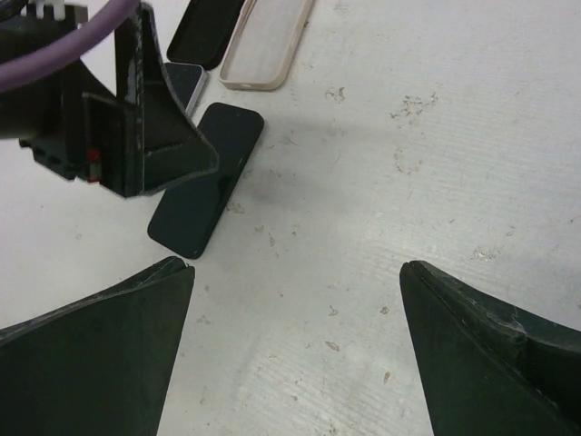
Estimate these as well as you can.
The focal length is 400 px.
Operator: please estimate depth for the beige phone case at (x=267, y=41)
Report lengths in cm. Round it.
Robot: 40 cm.
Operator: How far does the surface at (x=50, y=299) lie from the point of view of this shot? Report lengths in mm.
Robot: 422 mm.
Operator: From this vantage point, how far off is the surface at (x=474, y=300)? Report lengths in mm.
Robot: 98 mm.
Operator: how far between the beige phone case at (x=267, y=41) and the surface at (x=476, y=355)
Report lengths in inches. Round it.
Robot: 15 in.
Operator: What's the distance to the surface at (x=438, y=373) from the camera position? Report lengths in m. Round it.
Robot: 0.11 m.
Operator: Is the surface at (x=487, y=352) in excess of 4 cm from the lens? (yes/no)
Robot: Yes.
